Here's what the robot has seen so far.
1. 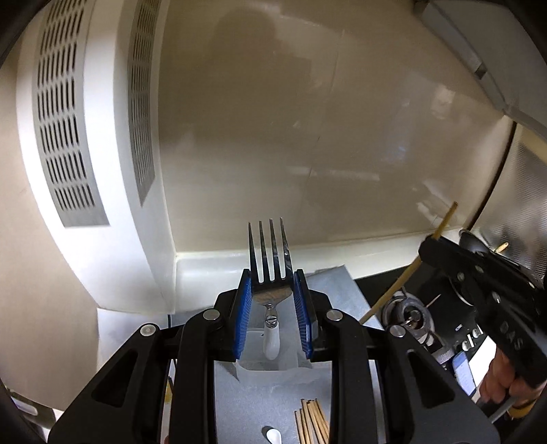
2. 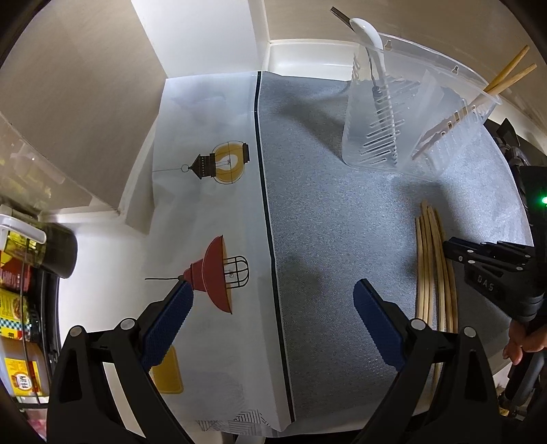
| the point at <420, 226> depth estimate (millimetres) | 197 |
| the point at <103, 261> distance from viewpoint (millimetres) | 228 |
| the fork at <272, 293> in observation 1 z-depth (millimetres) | 123 |
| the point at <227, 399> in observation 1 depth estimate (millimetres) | 251 |
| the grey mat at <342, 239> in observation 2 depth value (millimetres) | 204 |
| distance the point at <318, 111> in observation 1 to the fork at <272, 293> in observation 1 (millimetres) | 304 |
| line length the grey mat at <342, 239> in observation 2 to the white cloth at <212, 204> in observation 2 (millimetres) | 146 |
